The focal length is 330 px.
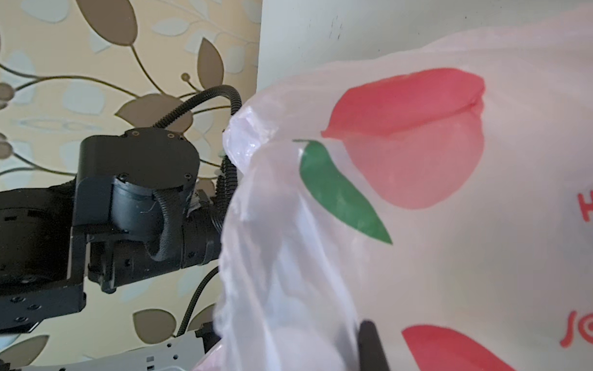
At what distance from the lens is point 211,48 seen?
2.591ft

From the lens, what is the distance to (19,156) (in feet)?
2.227

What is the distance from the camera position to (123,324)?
83.5cm

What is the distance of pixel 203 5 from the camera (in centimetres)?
76.1

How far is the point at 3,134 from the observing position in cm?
66.2

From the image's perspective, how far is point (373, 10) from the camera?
0.381 m

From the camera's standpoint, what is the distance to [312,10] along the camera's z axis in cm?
52.1

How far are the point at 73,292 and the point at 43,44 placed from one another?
57.8cm

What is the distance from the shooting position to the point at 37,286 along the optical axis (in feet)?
0.852

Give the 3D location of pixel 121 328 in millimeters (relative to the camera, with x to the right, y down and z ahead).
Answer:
(-381, 294, 833)

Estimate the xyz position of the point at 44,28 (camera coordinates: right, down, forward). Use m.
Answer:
(-0.446, -0.268, 0.652)

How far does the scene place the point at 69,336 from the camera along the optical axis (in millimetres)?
788

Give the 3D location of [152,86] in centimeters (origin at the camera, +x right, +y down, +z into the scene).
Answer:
(-30.3, -20.4, 75.2)

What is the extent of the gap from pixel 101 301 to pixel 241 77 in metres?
0.560
